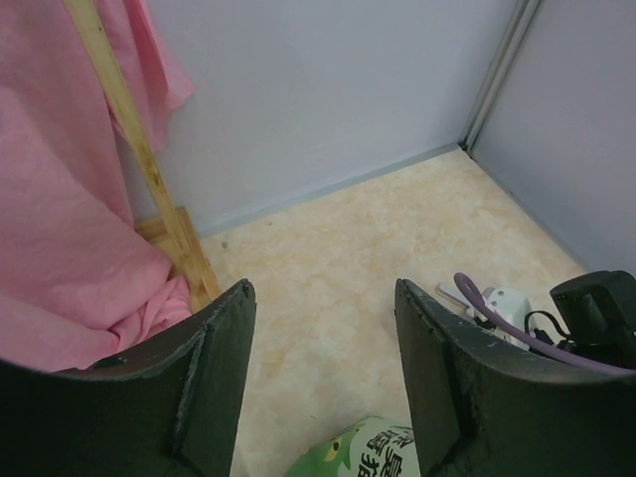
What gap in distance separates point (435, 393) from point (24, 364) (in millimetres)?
380

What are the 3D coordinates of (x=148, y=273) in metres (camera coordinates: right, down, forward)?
(-0.245, 0.049, 0.544)

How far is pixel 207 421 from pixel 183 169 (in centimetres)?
55.1

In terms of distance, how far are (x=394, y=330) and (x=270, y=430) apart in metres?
0.22

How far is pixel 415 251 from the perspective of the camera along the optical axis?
0.67 m

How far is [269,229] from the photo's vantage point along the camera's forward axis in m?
0.69

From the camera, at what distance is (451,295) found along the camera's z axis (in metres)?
0.62

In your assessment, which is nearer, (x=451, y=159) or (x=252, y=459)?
(x=252, y=459)

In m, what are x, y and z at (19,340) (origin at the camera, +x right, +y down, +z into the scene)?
(-0.260, 0.087, 0.329)

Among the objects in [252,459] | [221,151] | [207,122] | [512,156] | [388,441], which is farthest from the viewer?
[512,156]

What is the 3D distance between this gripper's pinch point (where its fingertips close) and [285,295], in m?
0.47

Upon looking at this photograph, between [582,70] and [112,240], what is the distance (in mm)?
728

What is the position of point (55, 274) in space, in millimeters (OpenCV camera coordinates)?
(-281, 37, 403)

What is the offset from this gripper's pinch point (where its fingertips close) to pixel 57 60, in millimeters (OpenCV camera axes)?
(-230, -173, 181)

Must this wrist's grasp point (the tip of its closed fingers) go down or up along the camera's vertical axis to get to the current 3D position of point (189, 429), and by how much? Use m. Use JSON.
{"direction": "down", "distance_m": 0.020}

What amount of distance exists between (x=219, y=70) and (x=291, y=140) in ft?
0.58

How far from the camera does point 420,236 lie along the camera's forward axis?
27.27 inches

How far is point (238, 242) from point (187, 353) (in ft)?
1.96

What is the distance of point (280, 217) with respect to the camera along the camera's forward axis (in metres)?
0.70

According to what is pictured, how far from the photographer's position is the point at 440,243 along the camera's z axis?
26.94 inches

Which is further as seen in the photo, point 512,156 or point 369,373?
point 512,156

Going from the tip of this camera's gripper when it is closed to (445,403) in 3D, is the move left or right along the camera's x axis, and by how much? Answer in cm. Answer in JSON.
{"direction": "right", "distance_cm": 2.7}

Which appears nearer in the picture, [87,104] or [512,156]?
[87,104]

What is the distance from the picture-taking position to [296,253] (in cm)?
65.8

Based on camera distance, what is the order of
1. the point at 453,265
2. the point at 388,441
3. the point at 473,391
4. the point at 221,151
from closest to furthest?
the point at 473,391 < the point at 388,441 < the point at 221,151 < the point at 453,265

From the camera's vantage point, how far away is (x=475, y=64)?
712mm

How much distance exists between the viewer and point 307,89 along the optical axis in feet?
1.92
